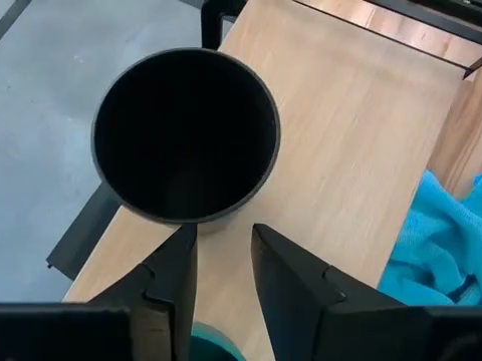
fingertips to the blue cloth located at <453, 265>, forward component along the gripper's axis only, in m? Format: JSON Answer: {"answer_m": 0.199}
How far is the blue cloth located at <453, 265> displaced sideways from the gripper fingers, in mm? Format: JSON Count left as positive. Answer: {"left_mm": -261}
